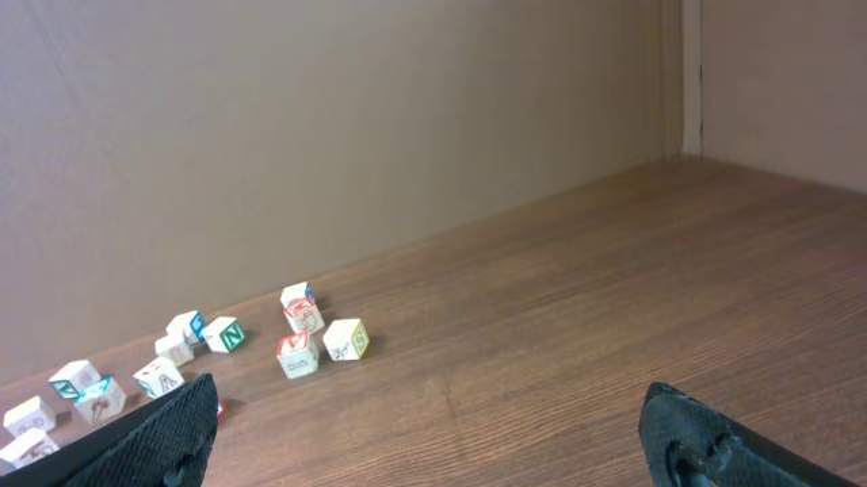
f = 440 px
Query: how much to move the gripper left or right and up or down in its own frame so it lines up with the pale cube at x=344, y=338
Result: Left 8.3 centimeters, then down 19.0 centimeters
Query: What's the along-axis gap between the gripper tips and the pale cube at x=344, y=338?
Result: 27.5 centimeters
